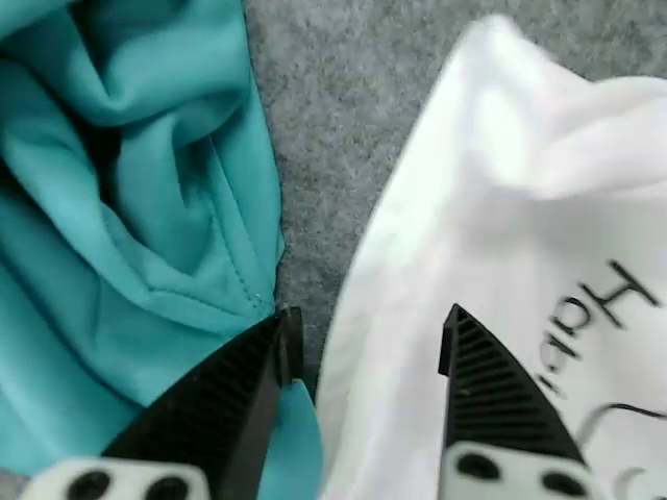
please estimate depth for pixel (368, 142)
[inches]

6 inches

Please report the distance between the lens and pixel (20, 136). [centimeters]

11 centimeters

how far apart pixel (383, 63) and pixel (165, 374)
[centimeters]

12 centimeters

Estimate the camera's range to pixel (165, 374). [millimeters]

142 millimeters

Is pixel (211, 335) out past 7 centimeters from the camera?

yep

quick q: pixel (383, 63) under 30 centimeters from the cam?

yep

